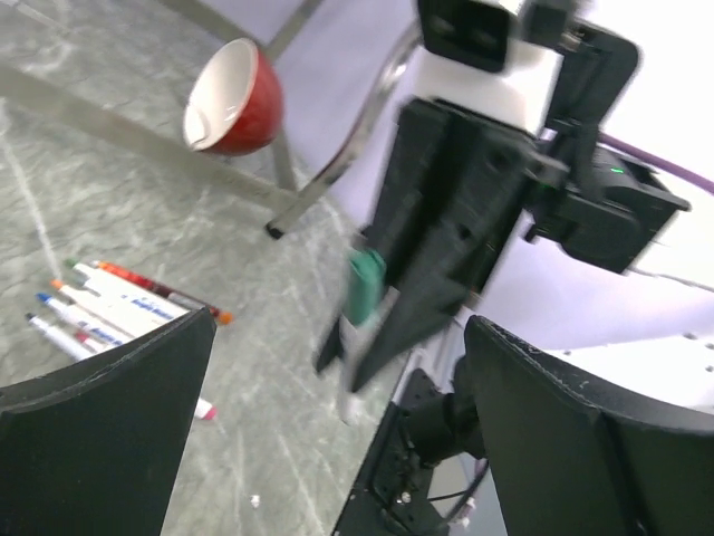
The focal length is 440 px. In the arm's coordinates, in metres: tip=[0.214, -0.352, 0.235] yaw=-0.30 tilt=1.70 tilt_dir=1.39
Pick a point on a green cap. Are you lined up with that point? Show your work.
Green cap: pixel (368, 267)
Where the gripper would land if lowered vertically: (89, 506)
Offset right in the image: about 0.002 m
Offset up in the image: about 0.018 m
Image right, in the arm's axes = (cos(yaw), sin(yaw)) = (cos(-0.30), sin(-0.30)) = (0.955, -0.296)
Image up, in the arm's axes = (-sin(yaw), cos(yaw)) = (0.296, 0.955)
Move = offset right * image right + offset up * image up = 0.002 * (0.955, -0.296) + 0.018 * (0.296, 0.955) = (0.007, 0.017) m
Target = tip + move = (0.214, -0.352) + (0.007, 0.017) = (0.221, -0.335) m
Length of the move = sqrt(0.007^2 + 0.017^2) = 0.018 m
Lined up (within 0.02 m)? 0.018 < 0.02, so yes
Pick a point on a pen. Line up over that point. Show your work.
Pen: pixel (164, 290)
Where the gripper would land if lowered vertically: (89, 506)
Offset right in the image: about -0.019 m, after correcting for the viewing angle (in raw pixels, the point is right of the landing spot)
Offset up in the image: about 0.159 m
Image right, in the arm's axes = (cos(yaw), sin(yaw)) = (cos(-0.30), sin(-0.30)) = (0.955, -0.296)
Image up, in the arm's axes = (-sin(yaw), cos(yaw)) = (0.296, 0.955)
Move = offset right * image right + offset up * image up = -0.019 * (0.955, -0.296) + 0.159 * (0.296, 0.955) = (0.029, 0.157) m
Target = tip + move = (0.214, -0.352) + (0.029, 0.157) = (0.243, -0.195) m
Length of the move = sqrt(0.029^2 + 0.157^2) = 0.160 m
Lined up already (within 0.02 m)? 0.160 >= 0.02, so no
